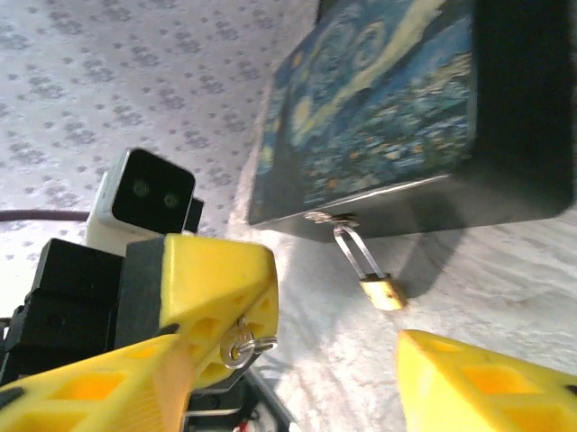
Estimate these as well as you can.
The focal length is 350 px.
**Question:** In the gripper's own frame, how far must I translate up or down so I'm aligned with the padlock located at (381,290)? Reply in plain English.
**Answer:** The gripper should go 8.3 cm down.

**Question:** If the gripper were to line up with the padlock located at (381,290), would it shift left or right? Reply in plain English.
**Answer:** Easy: right.

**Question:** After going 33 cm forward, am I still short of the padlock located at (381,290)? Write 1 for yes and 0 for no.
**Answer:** 0

